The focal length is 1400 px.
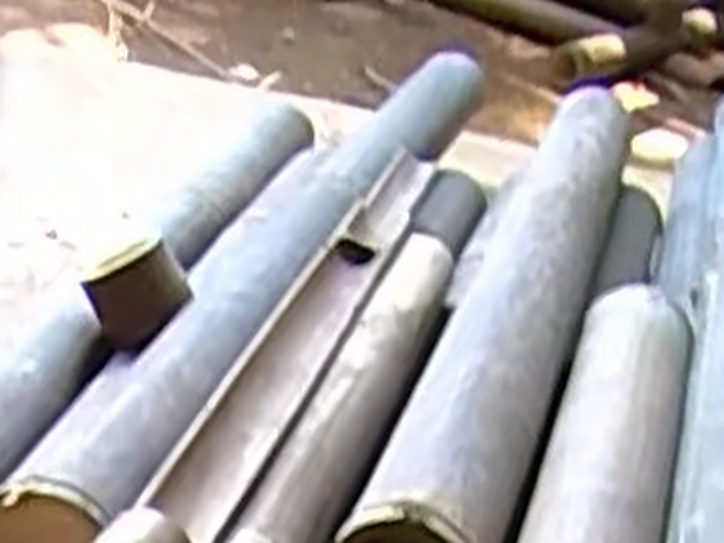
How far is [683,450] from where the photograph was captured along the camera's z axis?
81.4 centimetres

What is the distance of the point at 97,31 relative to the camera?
7.930ft

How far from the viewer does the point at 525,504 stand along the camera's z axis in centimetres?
78.7

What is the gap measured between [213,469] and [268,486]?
0.03 m

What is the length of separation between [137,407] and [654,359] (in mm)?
332

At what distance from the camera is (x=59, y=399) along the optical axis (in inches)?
36.41

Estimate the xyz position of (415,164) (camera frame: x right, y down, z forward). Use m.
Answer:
(0.044, -0.092, 1.221)

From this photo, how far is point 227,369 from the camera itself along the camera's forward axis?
2.741 feet

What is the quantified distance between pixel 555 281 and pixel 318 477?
0.29 meters

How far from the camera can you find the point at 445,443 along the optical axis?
0.78 meters

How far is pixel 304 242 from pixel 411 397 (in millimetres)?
199

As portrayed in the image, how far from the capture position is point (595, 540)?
72.6cm

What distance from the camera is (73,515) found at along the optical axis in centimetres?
69.4

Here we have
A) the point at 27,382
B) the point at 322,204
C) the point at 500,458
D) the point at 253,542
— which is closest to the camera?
the point at 253,542

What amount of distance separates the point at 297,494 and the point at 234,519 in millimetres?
50

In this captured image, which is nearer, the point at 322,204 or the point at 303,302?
the point at 303,302

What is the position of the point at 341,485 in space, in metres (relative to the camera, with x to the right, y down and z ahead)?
(-0.012, 0.118, 0.775)

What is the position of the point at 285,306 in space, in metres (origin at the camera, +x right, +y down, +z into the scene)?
(-0.050, 0.023, 0.931)

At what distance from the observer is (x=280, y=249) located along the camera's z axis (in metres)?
1.00

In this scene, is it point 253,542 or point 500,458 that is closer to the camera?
point 253,542

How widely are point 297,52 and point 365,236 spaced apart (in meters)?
1.62

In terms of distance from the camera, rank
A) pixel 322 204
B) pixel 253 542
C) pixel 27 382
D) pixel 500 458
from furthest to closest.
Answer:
pixel 322 204 > pixel 27 382 > pixel 500 458 > pixel 253 542

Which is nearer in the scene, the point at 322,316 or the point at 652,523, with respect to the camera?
the point at 652,523
